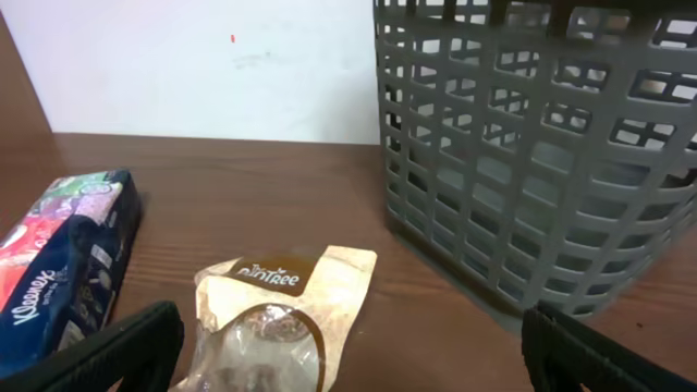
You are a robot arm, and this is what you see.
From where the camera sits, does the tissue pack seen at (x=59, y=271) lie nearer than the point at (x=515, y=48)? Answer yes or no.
no
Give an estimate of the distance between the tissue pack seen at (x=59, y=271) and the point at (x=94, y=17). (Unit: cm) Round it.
about 47 cm
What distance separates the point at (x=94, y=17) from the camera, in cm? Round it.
about 54 cm
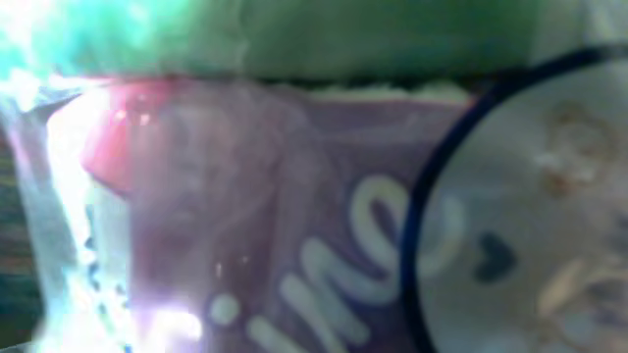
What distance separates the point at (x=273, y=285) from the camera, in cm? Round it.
about 9 cm
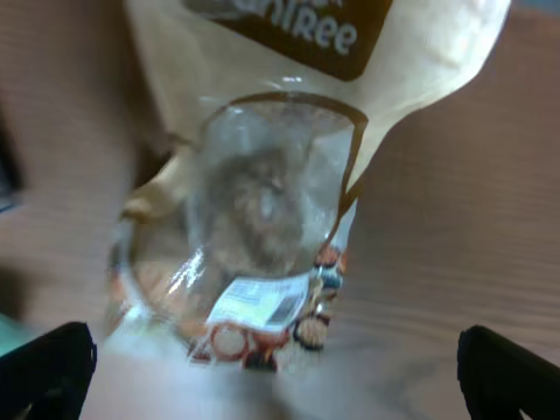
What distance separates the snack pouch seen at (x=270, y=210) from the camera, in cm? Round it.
about 17 cm
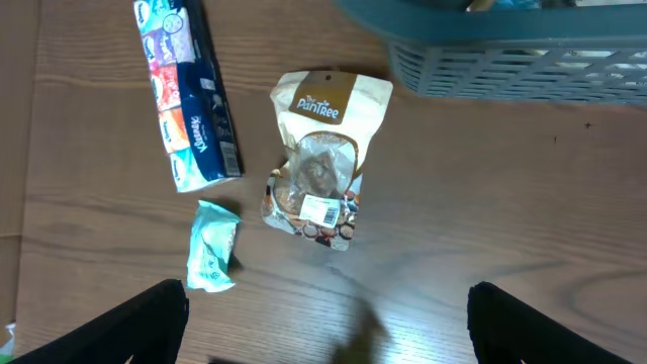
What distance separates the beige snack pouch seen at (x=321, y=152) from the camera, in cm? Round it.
about 42 cm
